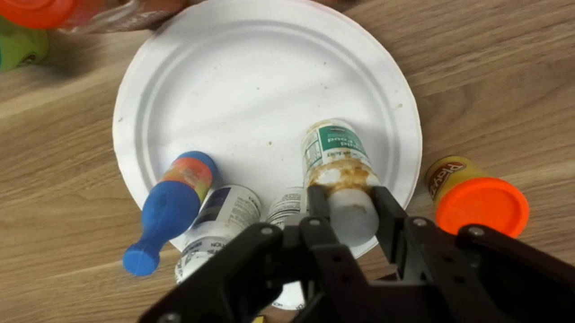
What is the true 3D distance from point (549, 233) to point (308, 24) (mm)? Looks like 251 mm.
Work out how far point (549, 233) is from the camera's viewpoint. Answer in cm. 26.4 cm from the camera.
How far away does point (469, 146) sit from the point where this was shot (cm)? About 24.0 cm.
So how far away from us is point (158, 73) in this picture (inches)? That's 8.6 in.
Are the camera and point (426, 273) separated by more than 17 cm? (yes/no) No
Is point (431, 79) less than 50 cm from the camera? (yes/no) Yes
